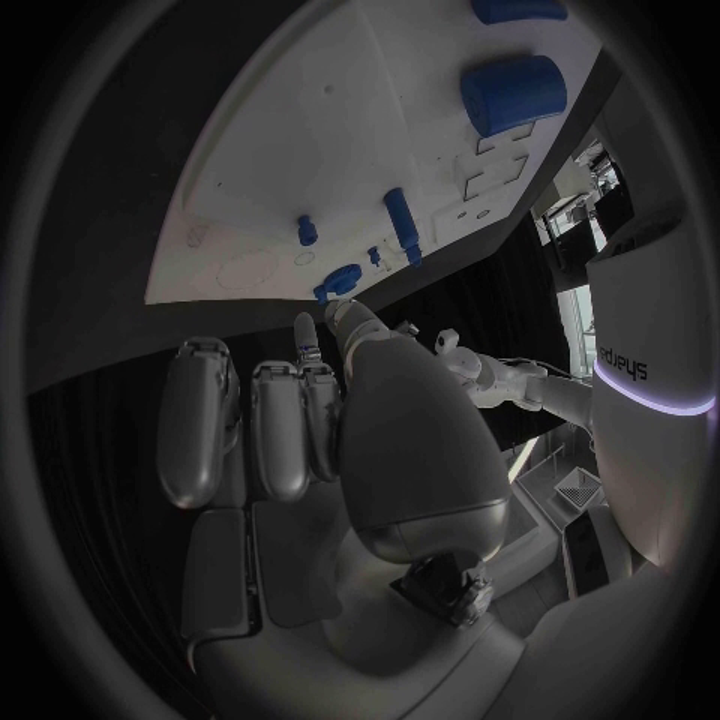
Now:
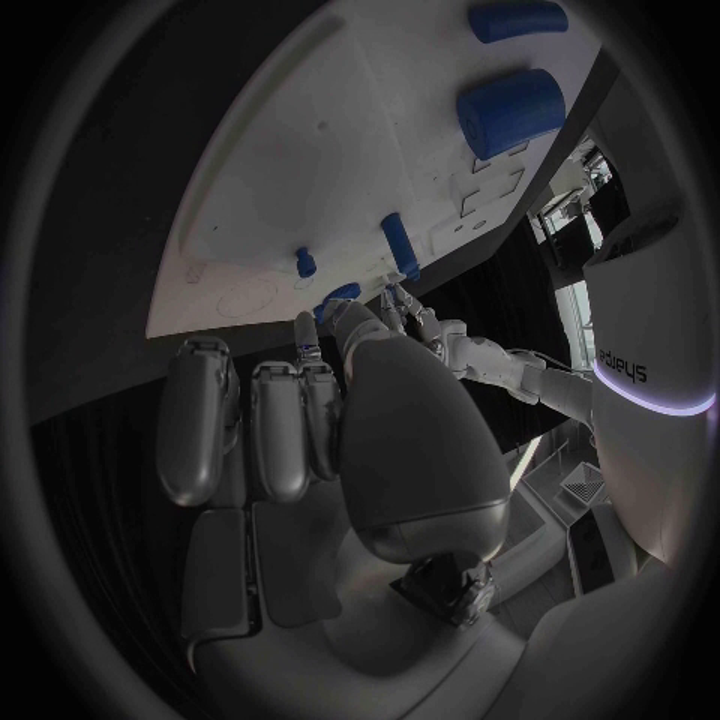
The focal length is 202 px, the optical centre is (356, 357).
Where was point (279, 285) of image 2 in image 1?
[280, 258]
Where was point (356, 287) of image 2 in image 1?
[357, 268]
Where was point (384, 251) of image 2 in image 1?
[387, 231]
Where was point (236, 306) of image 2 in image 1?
[236, 277]
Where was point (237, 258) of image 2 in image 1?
[239, 220]
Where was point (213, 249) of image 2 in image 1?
[216, 208]
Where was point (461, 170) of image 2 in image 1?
[465, 152]
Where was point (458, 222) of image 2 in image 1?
[461, 208]
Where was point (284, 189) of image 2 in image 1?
[288, 150]
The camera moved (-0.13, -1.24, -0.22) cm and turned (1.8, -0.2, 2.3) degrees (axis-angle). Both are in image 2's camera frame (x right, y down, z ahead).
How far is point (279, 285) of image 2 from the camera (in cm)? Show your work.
Same point in image 1: (280, 258)
Lens distortion: too large to triangulate
Depth by eye: about 18.8 cm
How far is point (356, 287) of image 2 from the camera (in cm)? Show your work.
Same point in image 1: (357, 268)
Lens distortion: too large to triangulate
Depth by eye: about 28.7 cm
